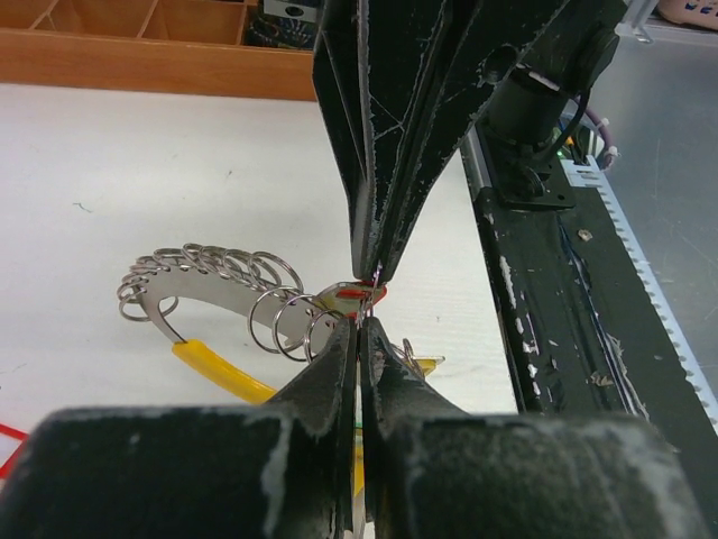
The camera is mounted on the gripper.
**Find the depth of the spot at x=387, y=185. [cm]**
~12.2 centimeters

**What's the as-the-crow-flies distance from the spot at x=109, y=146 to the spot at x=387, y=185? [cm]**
~33.5 centimeters

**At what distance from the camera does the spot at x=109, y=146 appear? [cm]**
~36.1 centimeters

